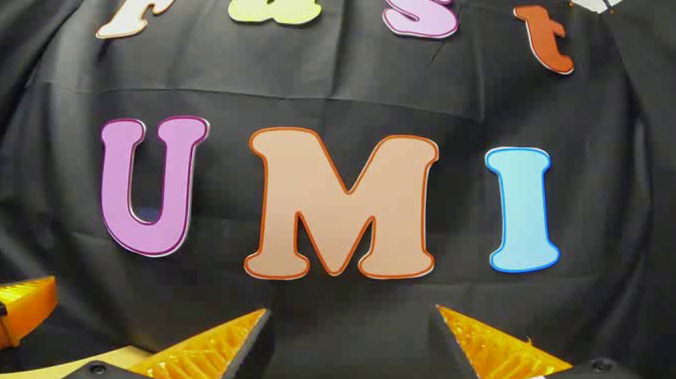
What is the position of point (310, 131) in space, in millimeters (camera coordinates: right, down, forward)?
(-54, -131, 631)

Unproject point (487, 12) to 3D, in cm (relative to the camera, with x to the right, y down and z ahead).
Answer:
(44.5, -59.9, 75.4)

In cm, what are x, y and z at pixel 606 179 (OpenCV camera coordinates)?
(67.3, -1.8, 60.4)

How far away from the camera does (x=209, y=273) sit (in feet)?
1.967

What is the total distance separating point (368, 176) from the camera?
0.624m

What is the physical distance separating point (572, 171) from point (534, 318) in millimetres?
404

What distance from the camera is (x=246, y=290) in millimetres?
598

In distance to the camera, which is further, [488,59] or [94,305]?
[488,59]

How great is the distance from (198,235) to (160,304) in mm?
215

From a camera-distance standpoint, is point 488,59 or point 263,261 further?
point 488,59

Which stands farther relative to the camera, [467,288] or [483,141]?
[483,141]

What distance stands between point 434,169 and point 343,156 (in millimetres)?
191

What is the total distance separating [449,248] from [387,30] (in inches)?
23.90

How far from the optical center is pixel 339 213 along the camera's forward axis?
24.09 inches

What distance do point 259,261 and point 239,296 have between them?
9.9 cm

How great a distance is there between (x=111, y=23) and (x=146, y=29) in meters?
0.108

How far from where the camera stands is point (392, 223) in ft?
2.019

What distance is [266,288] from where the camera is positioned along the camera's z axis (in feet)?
1.963

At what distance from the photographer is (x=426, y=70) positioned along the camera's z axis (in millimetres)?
693

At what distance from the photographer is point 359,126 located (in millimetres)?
646

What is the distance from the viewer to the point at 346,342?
579 millimetres
